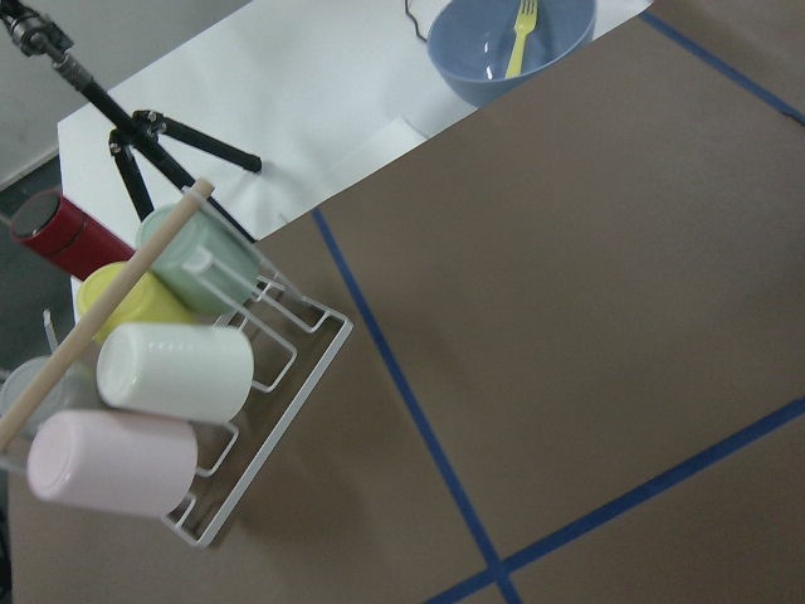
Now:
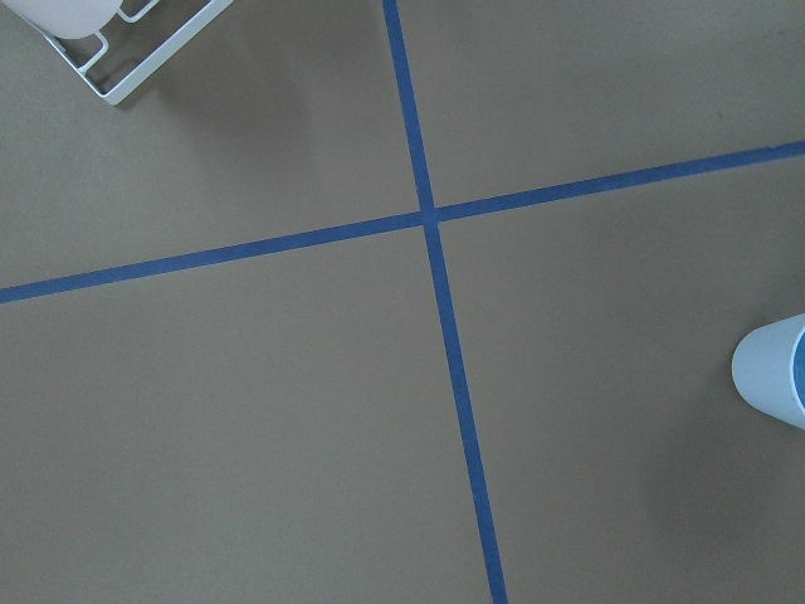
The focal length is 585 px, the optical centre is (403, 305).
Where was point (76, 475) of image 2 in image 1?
out of view
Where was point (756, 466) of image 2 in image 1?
out of view
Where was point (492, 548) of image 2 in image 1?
out of view
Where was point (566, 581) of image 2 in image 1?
out of view
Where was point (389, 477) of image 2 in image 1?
out of view
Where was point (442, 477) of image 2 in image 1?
out of view
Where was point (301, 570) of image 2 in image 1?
out of view
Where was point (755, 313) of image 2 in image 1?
out of view
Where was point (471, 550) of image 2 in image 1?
out of view
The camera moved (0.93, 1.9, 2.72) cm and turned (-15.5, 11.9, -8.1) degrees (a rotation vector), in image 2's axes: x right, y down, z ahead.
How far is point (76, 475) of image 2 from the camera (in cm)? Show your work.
Same point in image 1: out of view, so can't triangulate
Estimated depth ≈ 39.7 cm
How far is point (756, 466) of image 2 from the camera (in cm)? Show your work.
Same point in image 1: out of view, so can't triangulate
Estimated depth ≈ 37.8 cm
